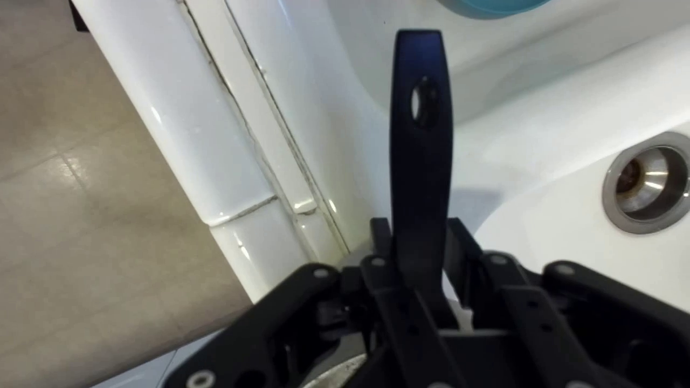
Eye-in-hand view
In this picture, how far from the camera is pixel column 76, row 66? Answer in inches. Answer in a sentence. From the lens, pixel column 76, row 66 is about 41.0 inches away.
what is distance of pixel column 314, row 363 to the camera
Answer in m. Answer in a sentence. The estimated depth of pixel column 314, row 363 from the camera is 0.116 metres.
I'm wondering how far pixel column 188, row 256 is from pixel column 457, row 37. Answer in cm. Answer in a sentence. Measured point to point, pixel column 457, row 37 and pixel column 188, row 256 are 109.3 centimetres apart.
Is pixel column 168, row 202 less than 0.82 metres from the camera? No.
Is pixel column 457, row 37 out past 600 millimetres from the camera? No.
